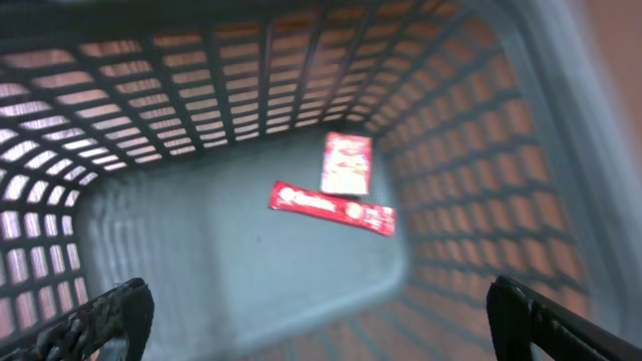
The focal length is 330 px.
Of the pair the spot at [18, 231] and the spot at [77, 298], the one farther out is the spot at [77, 298].
The additional distance from the camera to the spot at [157, 148], beyond the spot at [580, 144], is 5.2 inches.
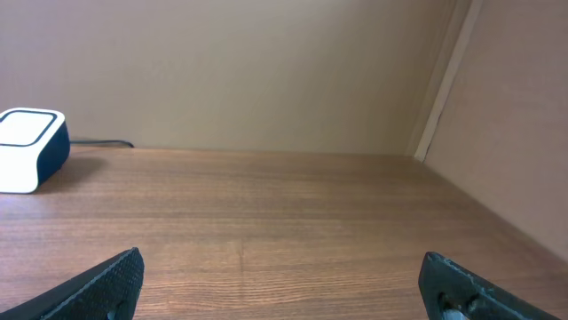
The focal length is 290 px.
Of the pair the spot at [434, 54] and the spot at [207, 249], the one farther out is the spot at [434, 54].
The additional distance from the camera to the spot at [316, 14], beyond the spot at [82, 277], is 18.9 inches.
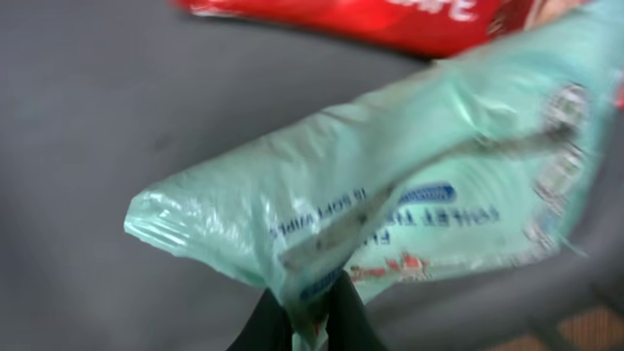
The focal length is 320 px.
Of the pair the spot at [155, 180] and the spot at [571, 223], the one farther out is the spot at [571, 223].
The additional distance from the camera to the spot at [108, 326], beyond the spot at [300, 244], is 0.8 inches.
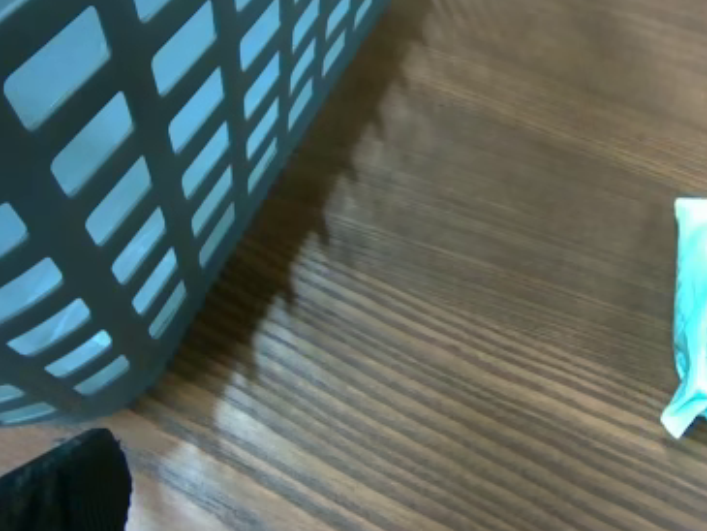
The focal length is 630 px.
Of the pair the spot at [382, 28] and the spot at [198, 74], the one farther out is the spot at [382, 28].
The additional distance from the camera to the spot at [543, 107], beyond the spot at [287, 398], is 3.2 inches.
